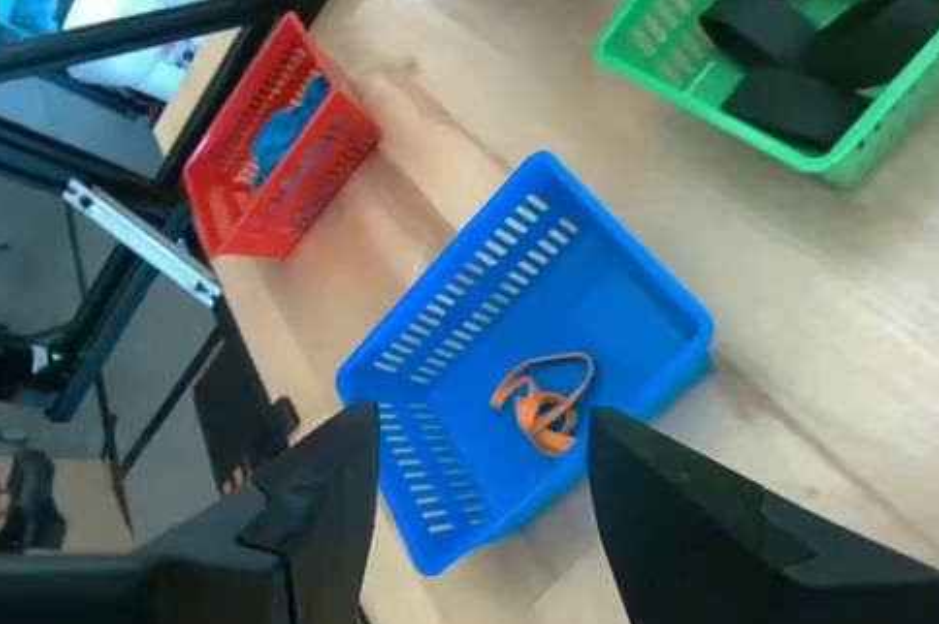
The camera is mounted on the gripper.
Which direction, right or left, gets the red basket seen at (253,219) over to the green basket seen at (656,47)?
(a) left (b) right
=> (b) right
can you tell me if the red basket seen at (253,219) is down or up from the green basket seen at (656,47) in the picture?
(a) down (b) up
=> (a) down
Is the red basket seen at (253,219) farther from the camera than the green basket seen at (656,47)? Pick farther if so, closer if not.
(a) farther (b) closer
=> (a) farther
